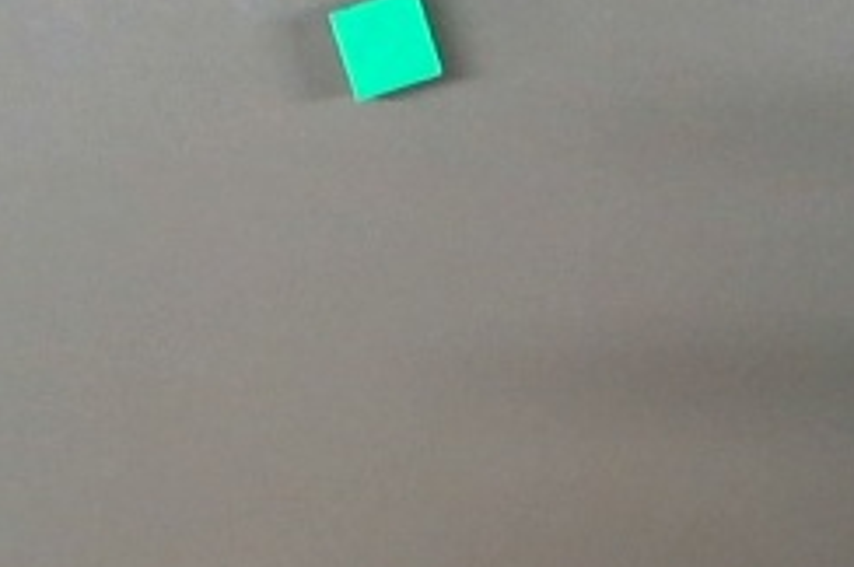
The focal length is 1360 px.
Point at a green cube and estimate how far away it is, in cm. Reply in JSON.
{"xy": [390, 43], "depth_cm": 51.2}
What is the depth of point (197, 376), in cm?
59.0
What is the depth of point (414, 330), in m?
0.581
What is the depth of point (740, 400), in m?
0.586
